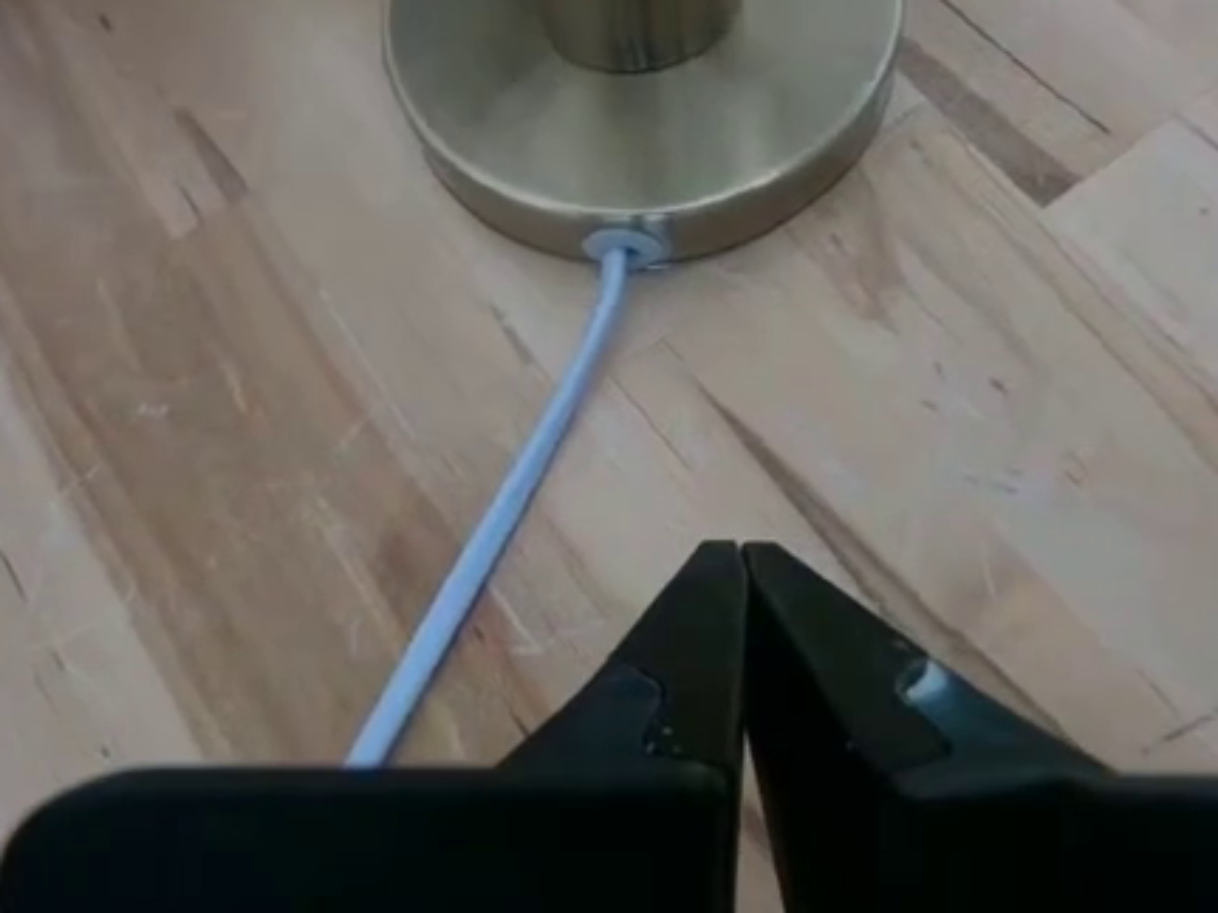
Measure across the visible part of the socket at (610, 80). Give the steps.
Real size ~ 8.9 cm
Edge pixels: (394, 80), (888, 80)
Apparent size = 888 - 394 = 494 px
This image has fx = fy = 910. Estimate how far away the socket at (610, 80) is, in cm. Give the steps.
Depth = focal length * real size / apparent size = 910 * 8.9 / 494 = 16.4 cm
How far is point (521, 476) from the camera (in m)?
0.152
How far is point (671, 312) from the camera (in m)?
0.161
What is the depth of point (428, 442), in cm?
15.7
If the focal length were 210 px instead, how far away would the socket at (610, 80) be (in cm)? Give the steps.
Depth = focal length * real size / apparent size = 210 * 8.9 / 494 = 3.8 cm
